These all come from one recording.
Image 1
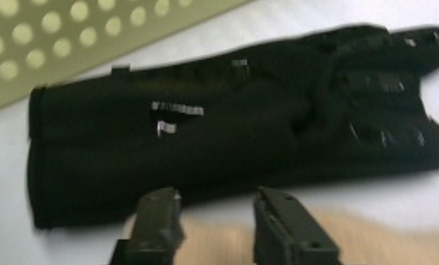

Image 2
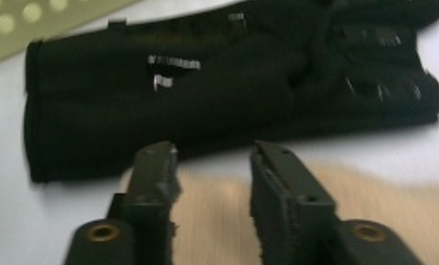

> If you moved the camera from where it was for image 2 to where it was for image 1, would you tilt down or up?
Up
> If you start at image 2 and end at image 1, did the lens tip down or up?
Up
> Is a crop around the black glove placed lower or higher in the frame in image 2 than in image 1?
Higher
